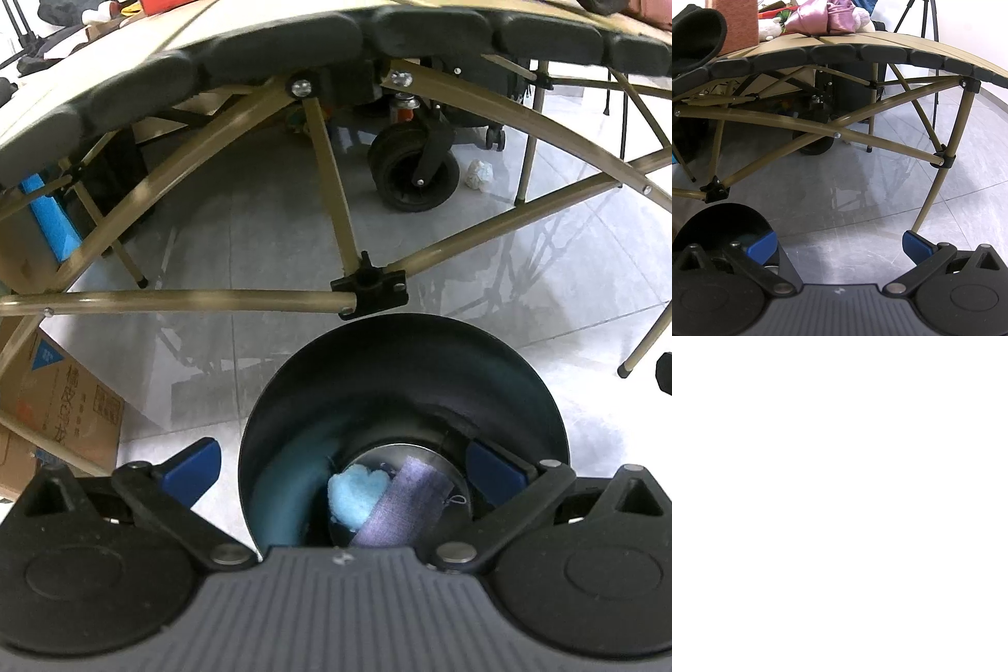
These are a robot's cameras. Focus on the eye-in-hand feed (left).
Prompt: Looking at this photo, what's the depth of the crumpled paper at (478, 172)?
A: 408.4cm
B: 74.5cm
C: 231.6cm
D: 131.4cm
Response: B: 74.5cm

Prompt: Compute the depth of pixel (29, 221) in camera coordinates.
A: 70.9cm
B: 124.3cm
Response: A: 70.9cm

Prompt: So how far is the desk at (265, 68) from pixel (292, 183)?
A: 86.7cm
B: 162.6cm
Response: A: 86.7cm

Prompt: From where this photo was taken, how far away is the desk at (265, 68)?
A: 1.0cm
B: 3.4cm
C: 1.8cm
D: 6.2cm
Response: D: 6.2cm

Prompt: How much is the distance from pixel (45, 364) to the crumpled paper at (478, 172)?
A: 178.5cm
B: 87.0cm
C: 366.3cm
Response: B: 87.0cm

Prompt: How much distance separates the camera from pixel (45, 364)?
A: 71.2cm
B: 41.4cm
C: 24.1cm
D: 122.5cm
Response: B: 41.4cm

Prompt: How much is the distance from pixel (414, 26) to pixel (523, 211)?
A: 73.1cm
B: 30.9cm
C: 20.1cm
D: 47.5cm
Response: C: 20.1cm

